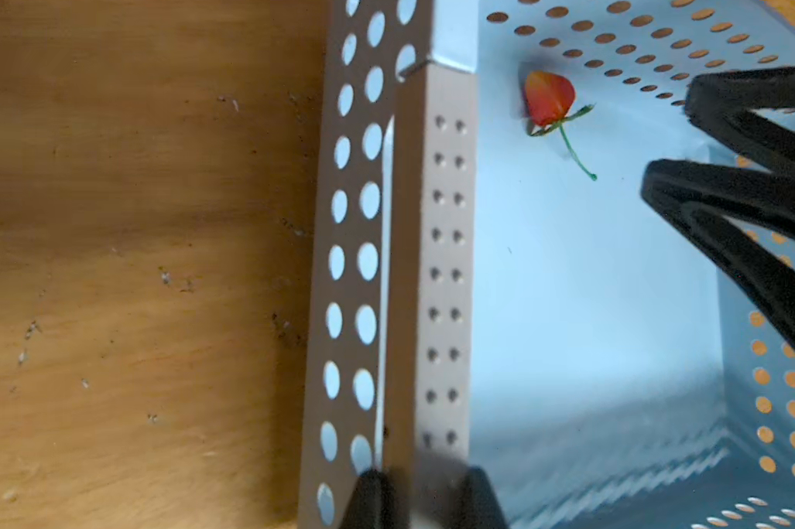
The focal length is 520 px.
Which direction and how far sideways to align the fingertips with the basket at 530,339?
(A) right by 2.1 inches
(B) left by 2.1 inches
(A)
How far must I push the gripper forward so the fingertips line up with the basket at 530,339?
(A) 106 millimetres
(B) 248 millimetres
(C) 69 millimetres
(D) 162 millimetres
(A)
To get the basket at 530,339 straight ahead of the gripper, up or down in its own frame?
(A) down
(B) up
(A)
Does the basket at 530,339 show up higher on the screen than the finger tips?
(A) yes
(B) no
(A)
